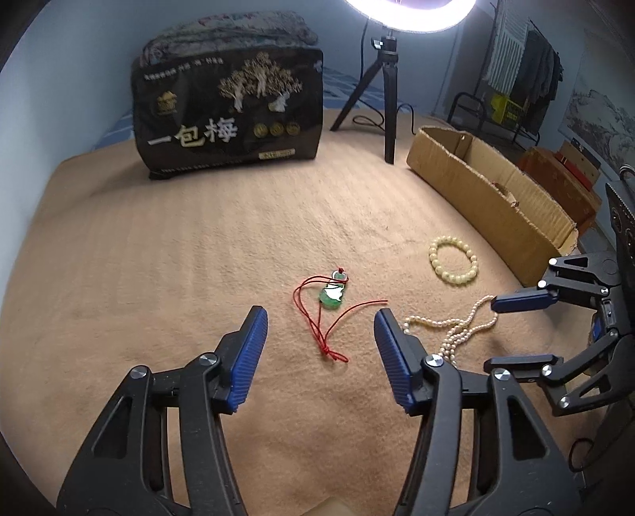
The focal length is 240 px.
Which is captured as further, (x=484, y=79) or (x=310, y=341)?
(x=484, y=79)

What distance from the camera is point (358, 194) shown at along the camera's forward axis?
268mm

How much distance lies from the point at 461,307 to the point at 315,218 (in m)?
0.158

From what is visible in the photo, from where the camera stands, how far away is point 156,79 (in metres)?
0.180

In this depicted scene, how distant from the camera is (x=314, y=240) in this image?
214mm

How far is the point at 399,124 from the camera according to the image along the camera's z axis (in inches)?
19.12

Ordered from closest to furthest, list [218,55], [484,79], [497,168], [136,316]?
[136,316], [218,55], [497,168], [484,79]

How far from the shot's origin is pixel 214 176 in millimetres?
265

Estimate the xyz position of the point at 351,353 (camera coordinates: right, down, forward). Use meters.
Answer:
(0.022, 0.068, 0.151)

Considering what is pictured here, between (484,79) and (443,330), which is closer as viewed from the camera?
(443,330)

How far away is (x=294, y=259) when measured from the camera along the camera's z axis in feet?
0.648

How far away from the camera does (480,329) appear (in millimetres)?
168

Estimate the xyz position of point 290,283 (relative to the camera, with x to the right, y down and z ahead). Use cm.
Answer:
(-2.1, 2.5, 18.2)

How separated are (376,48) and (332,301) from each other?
34.8 cm

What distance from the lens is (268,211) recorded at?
0.233m

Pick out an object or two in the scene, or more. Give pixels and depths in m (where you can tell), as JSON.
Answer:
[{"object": "cardboard box", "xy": [483, 195], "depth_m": 0.223}, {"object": "red cord", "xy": [325, 351]}, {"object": "black printed bag", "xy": [230, 111], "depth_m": 0.240}, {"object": "white pearl necklace", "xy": [456, 330]}, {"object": "pale yellow bead bracelet", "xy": [454, 260]}, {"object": "ring light tripod", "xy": [386, 91]}]

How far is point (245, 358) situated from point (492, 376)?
9.0 cm

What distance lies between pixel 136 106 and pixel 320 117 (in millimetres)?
230
